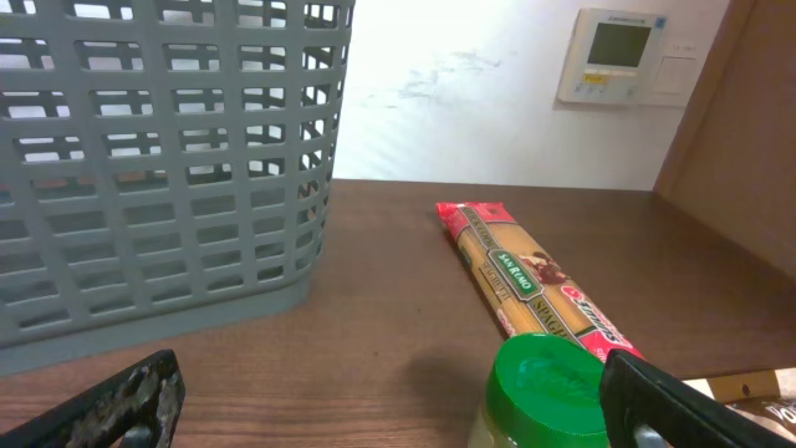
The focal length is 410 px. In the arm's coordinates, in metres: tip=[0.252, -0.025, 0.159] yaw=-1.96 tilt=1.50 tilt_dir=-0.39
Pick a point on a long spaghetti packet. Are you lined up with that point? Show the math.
Long spaghetti packet: at (540, 304)
Spot straight below the gripper: below the picture
Offset right in the picture ≈ 0.137 m
Offset up in the picture ≈ 0.205 m
Picture right, in the arm's axes = (cos(yaw), sin(yaw)) = (cos(-1.96), sin(-1.96)) = (-0.379, -0.925)
Picture up, in the arm's axes = (-sin(yaw), cos(yaw)) = (0.925, -0.379)
Move = offset right * picture right + offset up * picture up = 0.137 * (-0.379, -0.925) + 0.205 * (0.925, -0.379) = (0.138, -0.204) m
Target = tip + move = (0.252, -0.025) + (0.138, -0.204) = (0.390, -0.229) m
Length of the move = sqrt(0.138^2 + (-0.204)^2) = 0.246 m
Lined up (within 0.02 m)? 0.246 >= 0.02, so no
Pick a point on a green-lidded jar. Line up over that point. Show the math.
Green-lidded jar: at (540, 412)
Spot straight below the gripper: below the picture
Offset right in the picture ≈ 0.077 m
Offset up in the picture ≈ 0.059 m
Picture right, in the arm's axes = (cos(yaw), sin(yaw)) = (cos(-1.96), sin(-1.96)) = (-0.379, -0.925)
Picture up, in the arm's axes = (-sin(yaw), cos(yaw)) = (0.925, -0.379)
Move = offset right * picture right + offset up * picture up = 0.077 * (-0.379, -0.925) + 0.059 * (0.925, -0.379) = (0.025, -0.094) m
Target = tip + move = (0.252, -0.025) + (0.025, -0.094) = (0.277, -0.119) m
Length of the move = sqrt(0.025^2 + (-0.094)^2) = 0.097 m
Lined up before moving (within 0.02 m)? 0.097 >= 0.02, so no
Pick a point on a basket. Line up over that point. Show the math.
Basket: at (172, 95)
Spot straight below the gripper: below the picture
Offset right in the picture ≈ -0.126 m
Offset up in the picture ≈ 0.159 m
Picture right, in the arm's axes = (cos(yaw), sin(yaw)) = (cos(-1.96), sin(-1.96)) = (-0.379, -0.925)
Picture up, in the arm's axes = (-sin(yaw), cos(yaw)) = (0.925, -0.379)
Move = offset right * picture right + offset up * picture up = -0.126 * (-0.379, -0.925) + 0.159 * (0.925, -0.379) = (0.195, 0.056) m
Target = tip + move = (0.252, -0.025) + (0.195, 0.056) = (0.447, 0.031) m
Length of the move = sqrt(0.195^2 + 0.056^2) = 0.203 m
Lined up before moving (within 0.02 m)? 0.203 >= 0.02, so no
